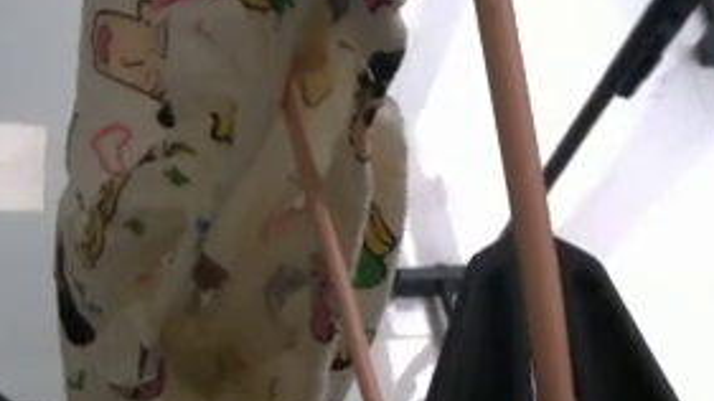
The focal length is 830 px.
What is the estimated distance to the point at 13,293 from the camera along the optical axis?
1.06 m

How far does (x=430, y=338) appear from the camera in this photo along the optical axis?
4.131 ft

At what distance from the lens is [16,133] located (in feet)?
3.87

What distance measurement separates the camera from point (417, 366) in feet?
4.04
